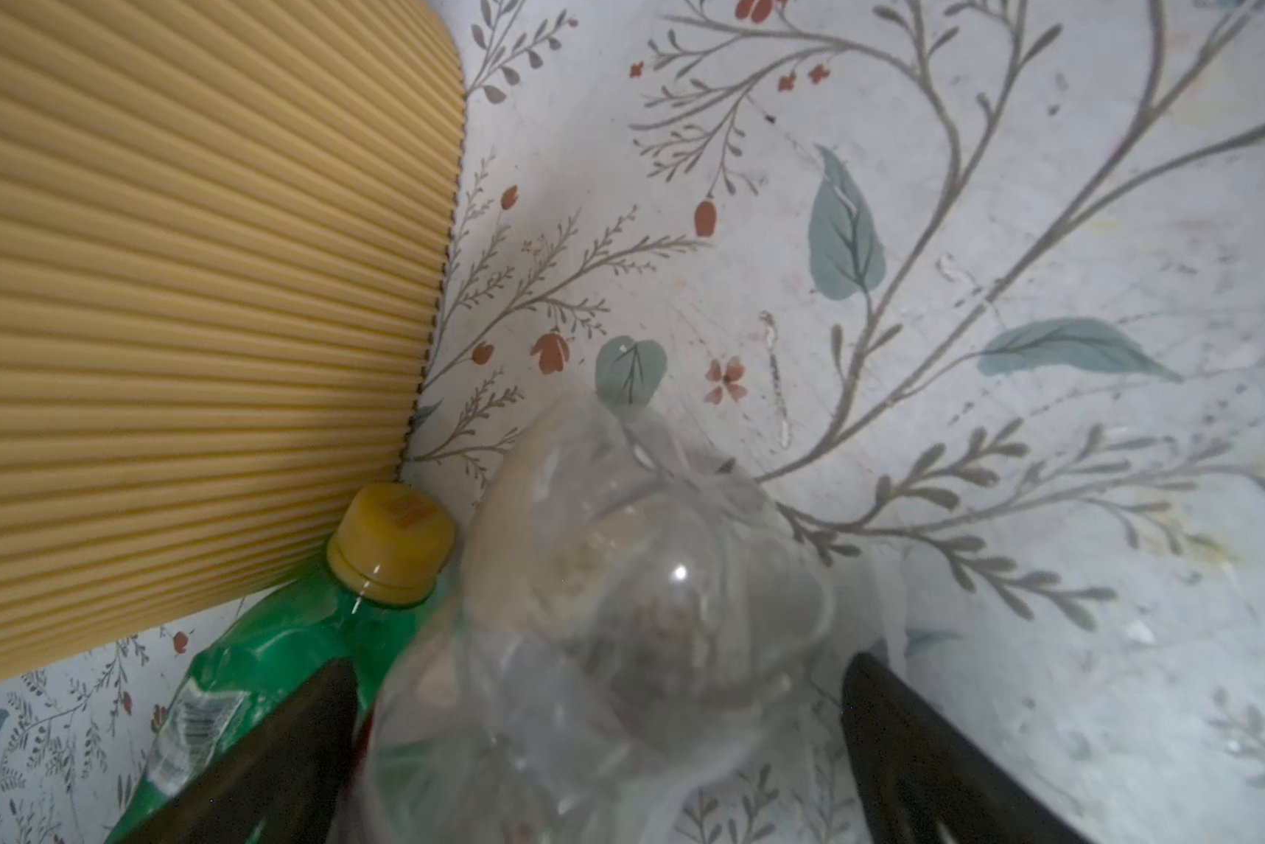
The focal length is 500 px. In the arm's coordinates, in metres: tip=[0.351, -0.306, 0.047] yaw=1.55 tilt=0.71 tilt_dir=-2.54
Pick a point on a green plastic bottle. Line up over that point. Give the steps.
Green plastic bottle: pixel (359, 602)
Where the gripper would land: (654, 631)
Offset right in the picture ≈ -0.073 m
Offset up in the picture ≈ 0.004 m
Picture right, in the arm's axes = (cos(yaw), sin(yaw)) = (cos(1.55), sin(1.55)) = (0.021, 1.000)
Picture up, in the arm's axes = (-sin(yaw), cos(yaw)) = (-1.000, 0.021)
Move = offset right * picture right + offset up * picture up = -0.073 * (0.021, 1.000) + 0.004 * (-1.000, 0.021) = (-0.006, -0.073) m
New position = tip + move = (0.351, -0.306) + (-0.006, -0.073) = (0.345, -0.379) m
Length of the move = sqrt((-0.006)^2 + (-0.073)^2) = 0.073 m
Lined up to begin with (within 0.02 m)? 0.073 >= 0.02, so no
